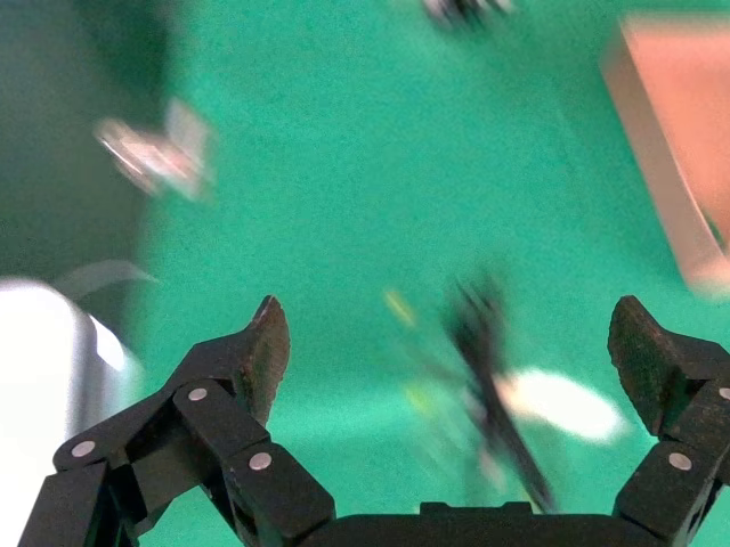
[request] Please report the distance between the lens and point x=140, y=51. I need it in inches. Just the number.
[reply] 17.9
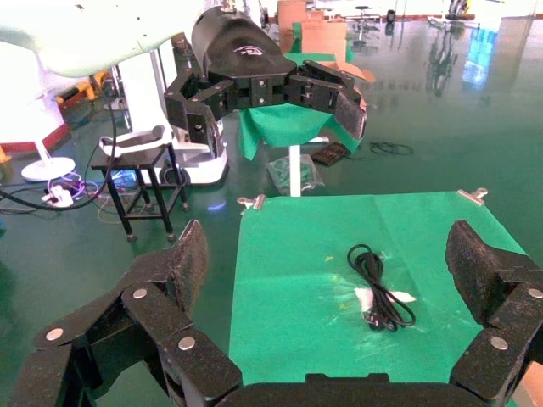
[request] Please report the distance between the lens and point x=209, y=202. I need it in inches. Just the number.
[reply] 82.0
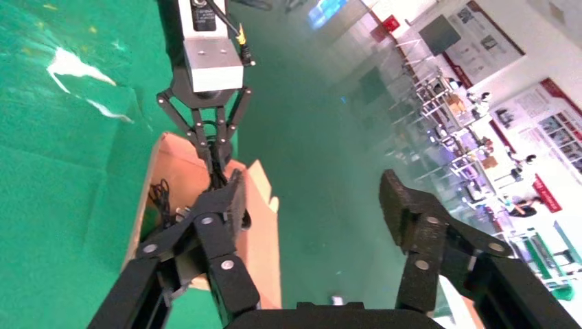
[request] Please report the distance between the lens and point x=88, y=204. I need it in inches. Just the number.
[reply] 16.1
